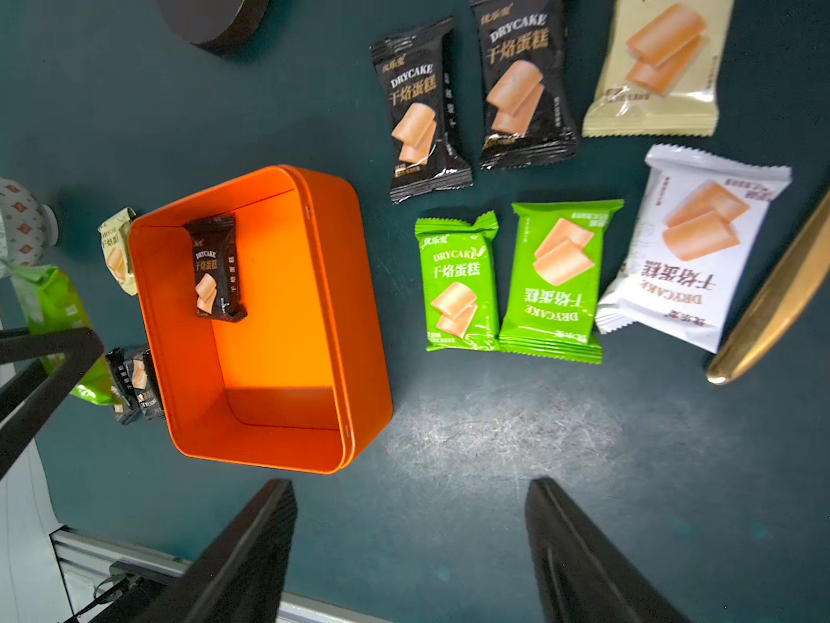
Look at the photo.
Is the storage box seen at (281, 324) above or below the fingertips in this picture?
Above.
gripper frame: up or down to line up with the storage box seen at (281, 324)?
Down.
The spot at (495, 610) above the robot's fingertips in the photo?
No.
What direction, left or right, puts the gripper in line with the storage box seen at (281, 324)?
Left.
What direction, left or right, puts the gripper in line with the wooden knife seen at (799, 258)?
Right.
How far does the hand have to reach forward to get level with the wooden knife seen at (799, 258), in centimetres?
8.9 cm.
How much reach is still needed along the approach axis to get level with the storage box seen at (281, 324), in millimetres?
201 mm.
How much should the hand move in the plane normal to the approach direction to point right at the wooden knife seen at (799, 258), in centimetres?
Right 17.6 cm, then up 3.6 cm.
